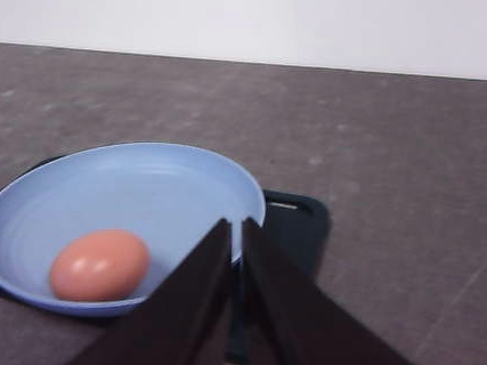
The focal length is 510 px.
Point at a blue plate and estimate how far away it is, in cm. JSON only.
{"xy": [160, 191], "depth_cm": 42.5}
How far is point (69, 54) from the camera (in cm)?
81.8
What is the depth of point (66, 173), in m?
0.428
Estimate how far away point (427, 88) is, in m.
0.665
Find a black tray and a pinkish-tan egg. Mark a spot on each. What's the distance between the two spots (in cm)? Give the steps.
Black tray: pixel (297, 219), depth ~ 39.9 cm
Pinkish-tan egg: pixel (102, 265), depth ~ 29.6 cm
Difference across the image ~ 12.4 cm
Depth difference = 39.9 - 29.6 = 10.3 cm
Straight-line distance = sqrt(difference across the image**2 + depth difference**2) = sqrt(12.4**2 + 10.3**2) = 16.1 cm
